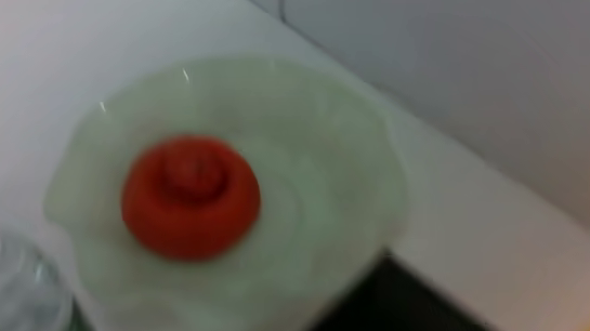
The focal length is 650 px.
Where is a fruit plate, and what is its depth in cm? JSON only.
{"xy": [315, 142], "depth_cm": 48.1}
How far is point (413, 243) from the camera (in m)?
0.442
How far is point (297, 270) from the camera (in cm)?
42.5
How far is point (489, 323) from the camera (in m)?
0.408
